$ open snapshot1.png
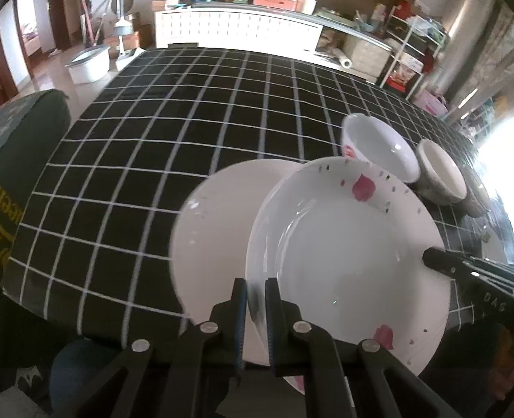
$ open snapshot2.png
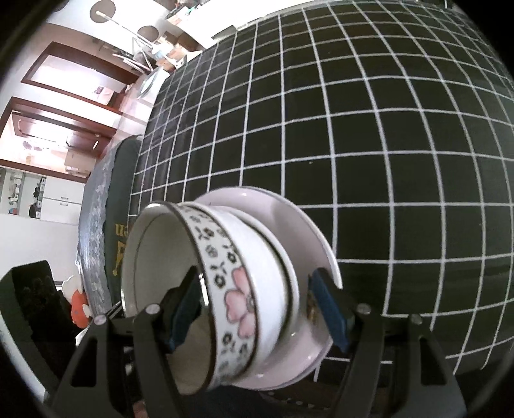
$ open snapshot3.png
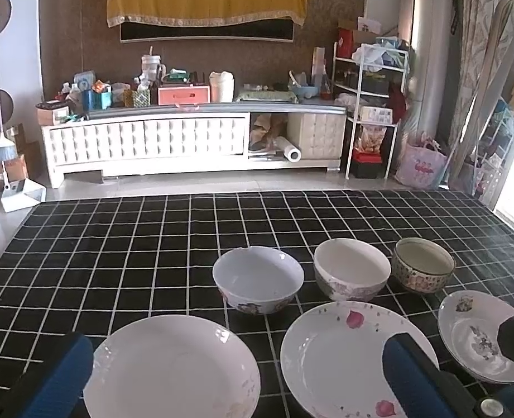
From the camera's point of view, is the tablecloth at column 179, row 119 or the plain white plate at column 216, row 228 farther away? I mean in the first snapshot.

The tablecloth.

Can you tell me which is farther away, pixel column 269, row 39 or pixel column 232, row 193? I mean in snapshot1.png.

Pixel column 269, row 39.

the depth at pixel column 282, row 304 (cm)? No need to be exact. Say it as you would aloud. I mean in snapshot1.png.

Nine centimetres.

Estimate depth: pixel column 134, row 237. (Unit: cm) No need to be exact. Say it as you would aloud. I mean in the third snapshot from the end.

Nineteen centimetres.

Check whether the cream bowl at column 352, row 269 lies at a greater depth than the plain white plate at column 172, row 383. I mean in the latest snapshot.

Yep.

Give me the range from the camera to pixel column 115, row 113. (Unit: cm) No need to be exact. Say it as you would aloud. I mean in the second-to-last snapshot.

Two hundred five centimetres.

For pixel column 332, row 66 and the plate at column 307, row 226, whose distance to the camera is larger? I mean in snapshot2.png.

Pixel column 332, row 66.

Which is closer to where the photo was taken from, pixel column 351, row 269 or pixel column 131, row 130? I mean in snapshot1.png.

Pixel column 351, row 269.

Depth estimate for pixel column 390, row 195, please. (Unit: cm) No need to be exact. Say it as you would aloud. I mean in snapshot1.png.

Eighteen centimetres.

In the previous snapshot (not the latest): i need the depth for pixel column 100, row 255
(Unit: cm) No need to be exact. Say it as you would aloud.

Fifty-two centimetres.

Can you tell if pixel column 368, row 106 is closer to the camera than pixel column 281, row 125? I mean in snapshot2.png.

Yep.

